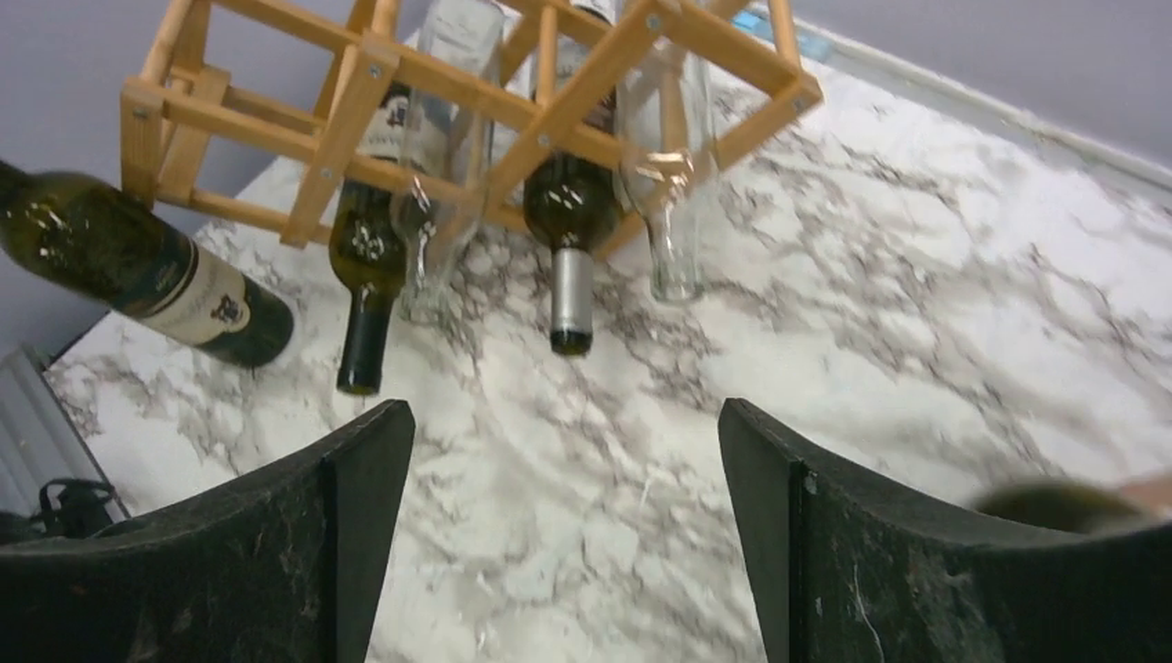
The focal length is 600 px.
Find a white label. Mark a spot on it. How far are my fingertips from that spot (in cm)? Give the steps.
Where the fingertips would meet: pixel (568, 411), depth ≈ 14.9 cm
White label: pixel (205, 311), depth ≈ 45.8 cm
Forward = object depth - fingertip depth = 45.8 - 14.9 = 30.9 cm
Right of the fingertips ≈ -29.0 cm
Down from the fingertips ≈ -3.7 cm
Total distance = sqrt(forward^2 + right^2 + down^2) = sqrt(30.9^2 + (-29.0)^2 + (-3.7)^2) = 42.5 cm
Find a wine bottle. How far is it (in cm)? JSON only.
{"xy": [368, 249], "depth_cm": 44.0}
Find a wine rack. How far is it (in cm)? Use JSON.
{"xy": [184, 107], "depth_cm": 35.9}
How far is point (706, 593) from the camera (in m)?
0.39
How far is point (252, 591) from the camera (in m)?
0.08
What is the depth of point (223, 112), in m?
0.37
